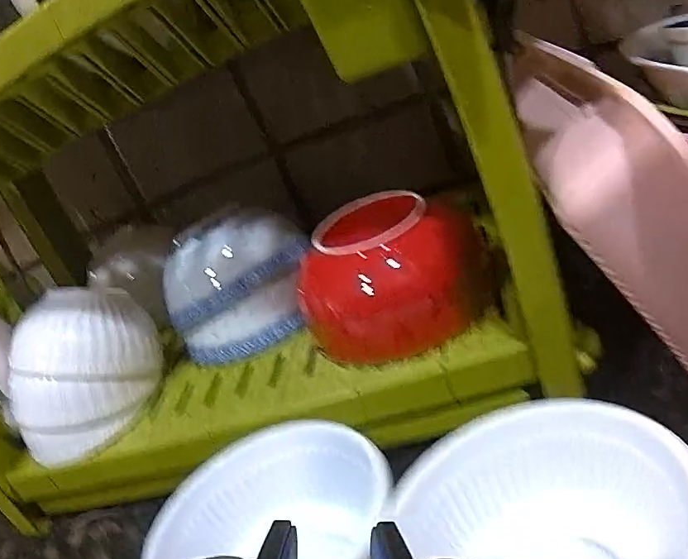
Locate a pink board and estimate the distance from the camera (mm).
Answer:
[666,239], 231 mm

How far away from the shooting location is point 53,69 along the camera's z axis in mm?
307

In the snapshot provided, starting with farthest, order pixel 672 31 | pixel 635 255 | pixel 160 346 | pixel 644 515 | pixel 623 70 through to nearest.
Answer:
pixel 623 70 → pixel 160 346 → pixel 672 31 → pixel 635 255 → pixel 644 515

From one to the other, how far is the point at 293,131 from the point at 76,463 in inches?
13.56

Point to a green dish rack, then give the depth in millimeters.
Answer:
(121, 49), 321 millimeters

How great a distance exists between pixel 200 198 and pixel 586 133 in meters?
0.427

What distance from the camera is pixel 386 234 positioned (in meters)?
0.334

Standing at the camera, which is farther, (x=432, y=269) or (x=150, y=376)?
(x=150, y=376)

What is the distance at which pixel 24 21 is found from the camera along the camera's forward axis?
243mm

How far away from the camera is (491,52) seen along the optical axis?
23.2 cm

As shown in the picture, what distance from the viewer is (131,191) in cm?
60.2

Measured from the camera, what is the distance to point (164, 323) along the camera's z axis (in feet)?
1.640

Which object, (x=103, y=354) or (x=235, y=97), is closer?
(x=103, y=354)

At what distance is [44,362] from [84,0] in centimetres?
24.1

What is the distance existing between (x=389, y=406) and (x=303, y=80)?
0.331 meters

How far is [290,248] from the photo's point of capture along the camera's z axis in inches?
16.84

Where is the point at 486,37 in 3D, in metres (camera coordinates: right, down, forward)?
(0.056, -0.098, 0.228)

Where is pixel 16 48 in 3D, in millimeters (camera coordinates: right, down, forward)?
(-152, -116, 250)

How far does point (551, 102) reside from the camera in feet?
1.017
